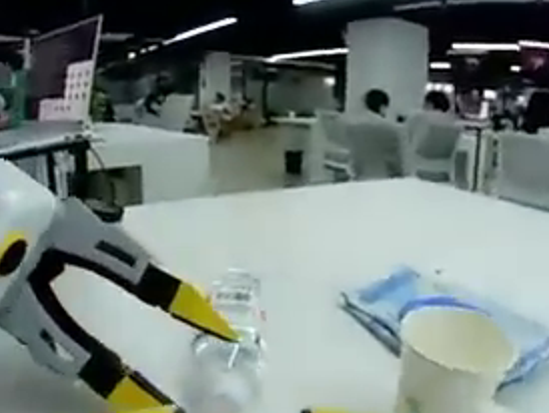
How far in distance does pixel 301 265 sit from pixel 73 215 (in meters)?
0.353

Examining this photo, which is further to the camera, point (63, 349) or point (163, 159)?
point (163, 159)

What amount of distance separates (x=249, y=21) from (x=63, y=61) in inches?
190.35

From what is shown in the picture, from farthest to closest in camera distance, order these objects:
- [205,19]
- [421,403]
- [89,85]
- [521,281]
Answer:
1. [205,19]
2. [89,85]
3. [521,281]
4. [421,403]

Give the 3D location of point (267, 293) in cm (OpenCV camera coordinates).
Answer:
(-0.7, 9.4, 45.6)

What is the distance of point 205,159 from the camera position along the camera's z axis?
2.323 m

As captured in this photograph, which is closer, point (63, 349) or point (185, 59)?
point (63, 349)

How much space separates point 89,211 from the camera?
0.237 metres

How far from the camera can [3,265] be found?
0.171 metres

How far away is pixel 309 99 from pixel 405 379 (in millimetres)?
5468

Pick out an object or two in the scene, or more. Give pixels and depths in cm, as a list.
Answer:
- bottle [233, 367]: 26.4 cm
- cup [447, 371]: 19.1 cm

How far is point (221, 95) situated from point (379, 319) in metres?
5.480

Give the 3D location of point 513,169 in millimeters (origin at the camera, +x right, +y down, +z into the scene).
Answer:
(1519, -243, 2390)

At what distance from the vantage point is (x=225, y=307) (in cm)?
31.1

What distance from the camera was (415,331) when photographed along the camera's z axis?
24.1 centimetres

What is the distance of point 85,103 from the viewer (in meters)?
0.788

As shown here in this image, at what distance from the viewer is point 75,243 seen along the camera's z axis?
0.228m

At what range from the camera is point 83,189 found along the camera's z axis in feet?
3.270
